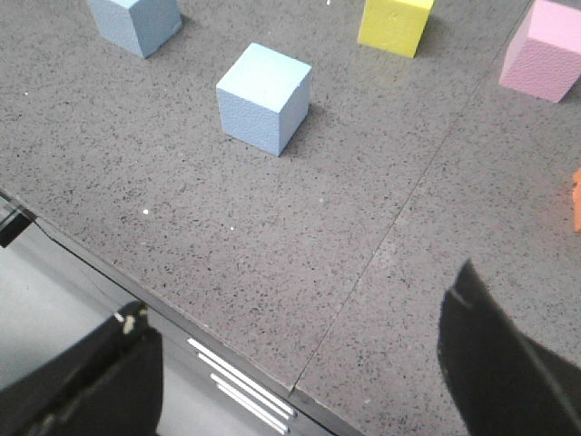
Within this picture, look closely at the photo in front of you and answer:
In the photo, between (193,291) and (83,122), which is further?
(83,122)

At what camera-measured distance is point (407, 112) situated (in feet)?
1.43

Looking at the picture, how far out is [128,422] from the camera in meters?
0.10

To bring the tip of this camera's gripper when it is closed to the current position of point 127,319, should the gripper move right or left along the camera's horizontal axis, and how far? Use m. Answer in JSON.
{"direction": "left", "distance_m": 0.039}

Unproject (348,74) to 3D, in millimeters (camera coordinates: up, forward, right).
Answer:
(135, 457, 61)

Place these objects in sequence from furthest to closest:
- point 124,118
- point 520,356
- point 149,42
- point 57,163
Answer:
point 149,42
point 124,118
point 57,163
point 520,356

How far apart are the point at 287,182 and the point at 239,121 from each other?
2.64 inches

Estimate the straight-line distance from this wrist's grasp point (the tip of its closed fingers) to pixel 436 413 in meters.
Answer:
0.23

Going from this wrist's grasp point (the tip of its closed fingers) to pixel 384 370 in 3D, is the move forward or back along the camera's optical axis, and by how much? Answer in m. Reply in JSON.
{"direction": "forward", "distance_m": 0.199}

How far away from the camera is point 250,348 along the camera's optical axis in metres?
0.32

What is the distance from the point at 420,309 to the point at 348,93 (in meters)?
0.22

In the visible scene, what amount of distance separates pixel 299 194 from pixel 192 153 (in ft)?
0.34

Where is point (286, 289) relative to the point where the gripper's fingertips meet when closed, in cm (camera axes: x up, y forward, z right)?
(-3.1, 22.6, -0.4)

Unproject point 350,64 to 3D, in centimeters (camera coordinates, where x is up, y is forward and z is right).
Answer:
(14.8, 46.4, 6.5)

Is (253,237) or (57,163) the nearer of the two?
(253,237)

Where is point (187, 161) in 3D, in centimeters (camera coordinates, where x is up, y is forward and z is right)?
(4.1, 39.8, -8.9)

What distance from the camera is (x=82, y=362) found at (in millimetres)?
83

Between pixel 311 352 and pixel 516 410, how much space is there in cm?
25.1

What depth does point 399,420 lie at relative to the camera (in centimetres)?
30.0

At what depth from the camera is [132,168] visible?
15.42 inches

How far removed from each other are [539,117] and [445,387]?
0.28 m

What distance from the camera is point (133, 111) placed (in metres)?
0.42

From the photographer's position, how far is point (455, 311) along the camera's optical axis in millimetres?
104

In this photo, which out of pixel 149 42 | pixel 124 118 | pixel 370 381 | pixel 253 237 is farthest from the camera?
pixel 149 42

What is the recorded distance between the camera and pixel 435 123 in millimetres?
429

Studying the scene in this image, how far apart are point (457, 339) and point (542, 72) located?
0.41 m
